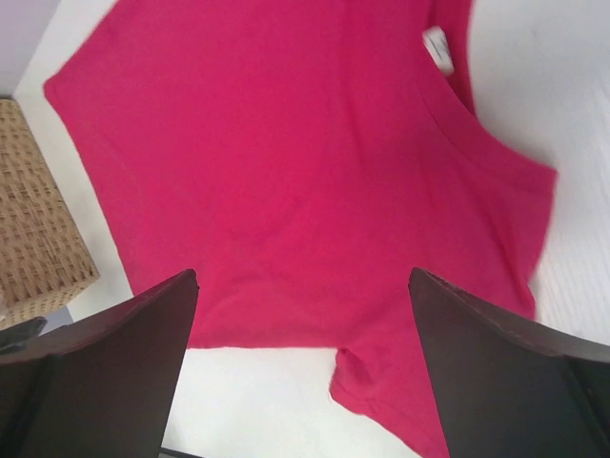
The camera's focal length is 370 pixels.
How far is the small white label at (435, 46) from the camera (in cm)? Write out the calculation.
Actual size ≈ 2.8 cm
Edges: (431, 29), (443, 72)
Size in the image = √((443 − 431)² + (72 − 29)²) = 45 px
Depth = focal length × actual size / size in the image = 370 × 2.8 / 45 = 23.0 cm
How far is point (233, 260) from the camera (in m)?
0.425
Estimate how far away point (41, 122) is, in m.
0.613
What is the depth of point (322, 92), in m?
0.306
